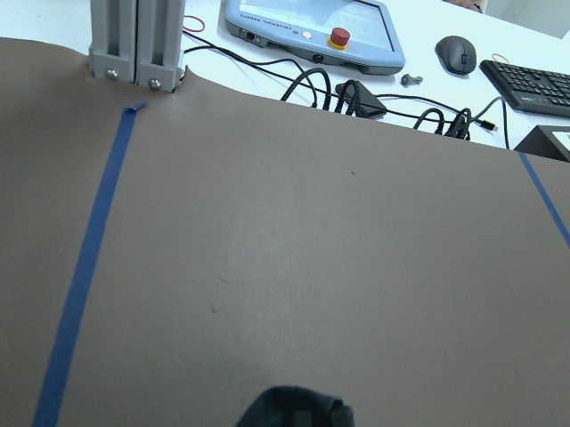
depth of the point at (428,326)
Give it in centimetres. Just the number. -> 28.0
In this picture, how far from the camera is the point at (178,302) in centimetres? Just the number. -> 23.8
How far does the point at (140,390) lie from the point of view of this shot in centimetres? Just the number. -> 20.4
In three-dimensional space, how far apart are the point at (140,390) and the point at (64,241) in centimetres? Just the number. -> 9.8
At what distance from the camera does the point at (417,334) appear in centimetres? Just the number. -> 27.3
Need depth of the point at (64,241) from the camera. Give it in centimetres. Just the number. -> 24.0
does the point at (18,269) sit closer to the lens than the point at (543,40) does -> Yes.
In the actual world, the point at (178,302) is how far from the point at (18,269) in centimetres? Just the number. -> 8.7
